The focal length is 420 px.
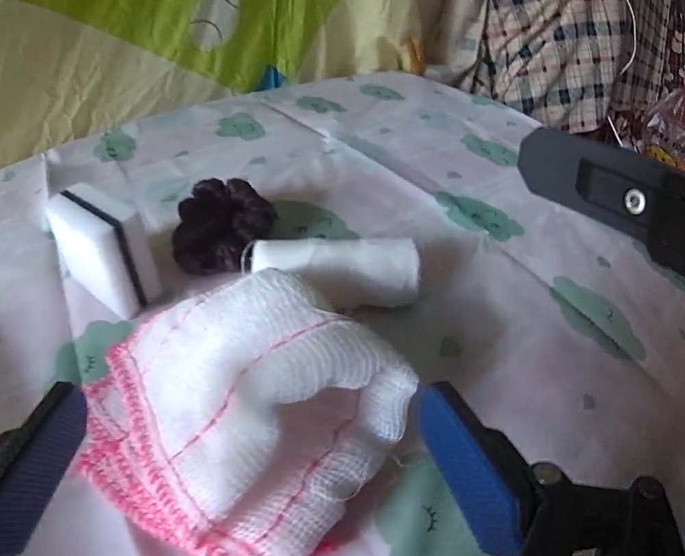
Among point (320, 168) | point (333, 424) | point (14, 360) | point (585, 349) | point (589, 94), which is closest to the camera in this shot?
point (333, 424)

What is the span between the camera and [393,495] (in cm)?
13.9

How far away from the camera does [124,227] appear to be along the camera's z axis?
0.541 ft

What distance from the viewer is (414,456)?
0.151m

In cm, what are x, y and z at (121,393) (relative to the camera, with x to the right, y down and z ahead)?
(-8.8, 4.9, 14.9)

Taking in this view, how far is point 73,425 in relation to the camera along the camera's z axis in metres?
0.085

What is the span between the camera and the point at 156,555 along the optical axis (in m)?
0.110

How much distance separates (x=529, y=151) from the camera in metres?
0.104

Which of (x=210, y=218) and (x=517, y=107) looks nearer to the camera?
(x=210, y=218)

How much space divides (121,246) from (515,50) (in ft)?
2.127

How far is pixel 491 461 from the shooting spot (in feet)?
0.259

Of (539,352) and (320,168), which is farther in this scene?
(320,168)

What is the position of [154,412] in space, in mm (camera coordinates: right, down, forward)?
(-67, 51, 138)

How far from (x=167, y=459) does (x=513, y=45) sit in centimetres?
69.7

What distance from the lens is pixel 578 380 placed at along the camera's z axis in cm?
18.0

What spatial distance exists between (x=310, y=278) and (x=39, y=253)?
0.187 metres

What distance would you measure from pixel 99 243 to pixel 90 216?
16 millimetres

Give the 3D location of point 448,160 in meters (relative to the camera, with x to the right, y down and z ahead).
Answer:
(0.092, -0.097, 0.338)

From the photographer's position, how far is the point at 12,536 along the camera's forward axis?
5.1 cm

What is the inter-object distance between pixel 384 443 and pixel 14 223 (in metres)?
0.304

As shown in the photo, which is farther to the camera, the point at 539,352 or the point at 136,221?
the point at 539,352

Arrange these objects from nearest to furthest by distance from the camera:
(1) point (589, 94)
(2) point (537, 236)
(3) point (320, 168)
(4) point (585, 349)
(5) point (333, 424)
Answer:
1. (5) point (333, 424)
2. (4) point (585, 349)
3. (2) point (537, 236)
4. (3) point (320, 168)
5. (1) point (589, 94)

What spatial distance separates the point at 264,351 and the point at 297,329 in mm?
13
